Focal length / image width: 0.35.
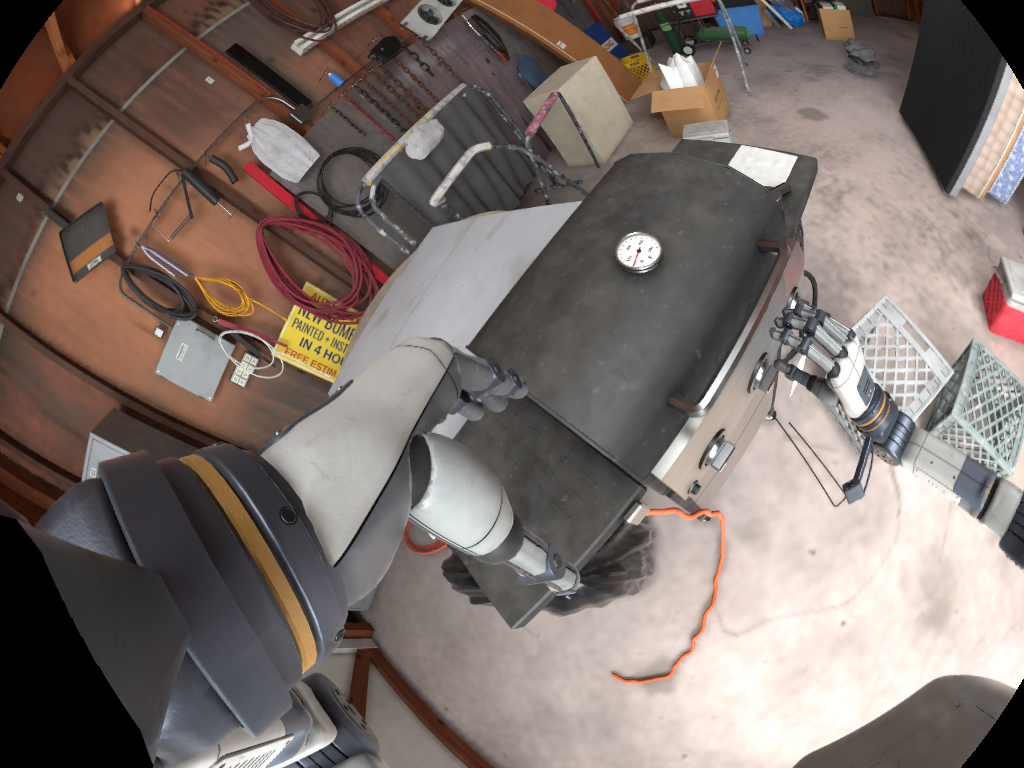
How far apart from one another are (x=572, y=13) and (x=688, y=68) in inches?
117.69

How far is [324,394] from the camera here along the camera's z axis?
6.660 feet

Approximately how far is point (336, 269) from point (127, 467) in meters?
2.180

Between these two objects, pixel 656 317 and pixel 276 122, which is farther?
pixel 276 122

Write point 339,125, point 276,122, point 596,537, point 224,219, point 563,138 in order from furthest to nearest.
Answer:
point 563,138 → point 339,125 → point 224,219 → point 276,122 → point 596,537

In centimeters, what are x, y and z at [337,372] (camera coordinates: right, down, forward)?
(-105.8, -7.0, 198.1)

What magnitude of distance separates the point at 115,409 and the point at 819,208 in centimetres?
377.3

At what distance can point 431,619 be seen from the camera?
5.166 ft

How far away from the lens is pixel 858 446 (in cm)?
80.7

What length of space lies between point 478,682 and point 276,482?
1845mm

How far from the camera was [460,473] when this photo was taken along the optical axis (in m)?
0.099

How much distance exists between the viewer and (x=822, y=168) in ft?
4.039

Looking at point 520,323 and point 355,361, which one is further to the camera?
point 355,361

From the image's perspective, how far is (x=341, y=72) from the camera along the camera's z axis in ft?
5.029

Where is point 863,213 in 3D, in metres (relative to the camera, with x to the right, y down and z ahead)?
(1.795, -0.870, 1.022)

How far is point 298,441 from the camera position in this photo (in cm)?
7.3

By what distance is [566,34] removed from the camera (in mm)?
2164

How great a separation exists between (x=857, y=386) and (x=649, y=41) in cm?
565.0

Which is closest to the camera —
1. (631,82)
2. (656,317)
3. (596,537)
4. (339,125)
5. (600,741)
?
(656,317)

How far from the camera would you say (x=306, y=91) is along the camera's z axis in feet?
4.694

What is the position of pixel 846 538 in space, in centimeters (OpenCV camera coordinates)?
(113.7, 52.5, 74.3)

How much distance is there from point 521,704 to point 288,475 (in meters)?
1.736

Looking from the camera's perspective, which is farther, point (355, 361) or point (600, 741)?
point (355, 361)
